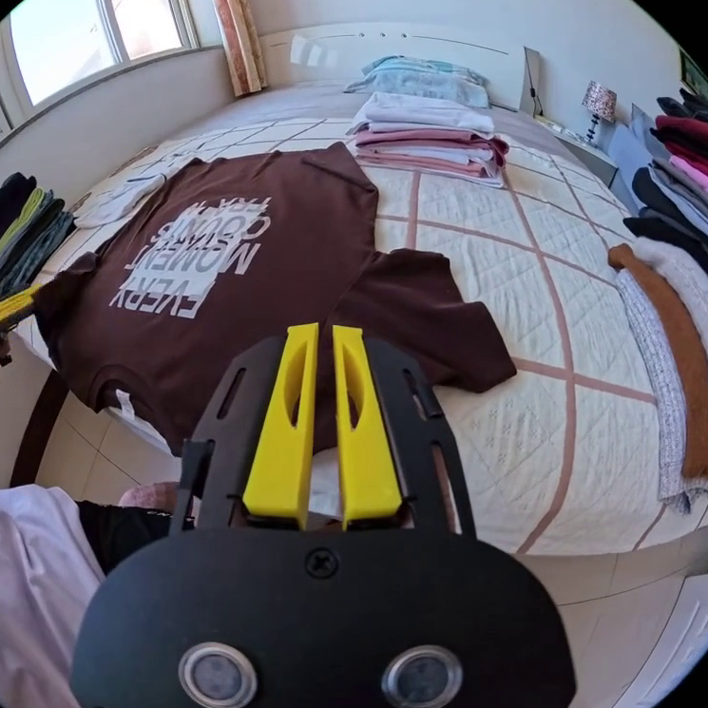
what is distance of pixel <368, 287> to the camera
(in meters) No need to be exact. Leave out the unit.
0.26
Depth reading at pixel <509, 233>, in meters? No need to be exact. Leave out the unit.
0.34
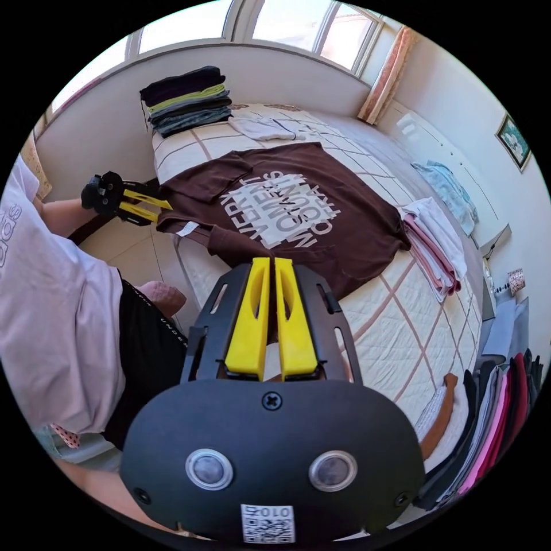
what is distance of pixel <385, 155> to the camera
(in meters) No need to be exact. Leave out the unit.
0.74
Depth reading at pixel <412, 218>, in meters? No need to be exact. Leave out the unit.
0.35
